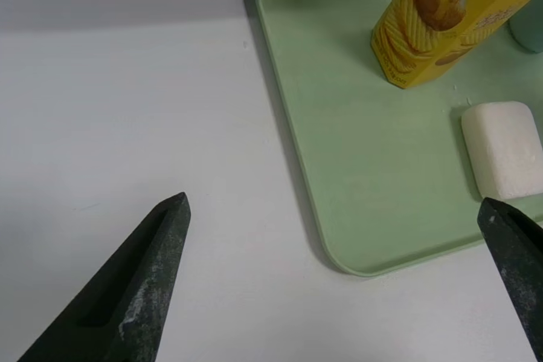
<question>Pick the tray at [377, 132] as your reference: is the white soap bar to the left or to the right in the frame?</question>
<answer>right</answer>
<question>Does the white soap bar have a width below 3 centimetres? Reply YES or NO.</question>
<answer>NO</answer>
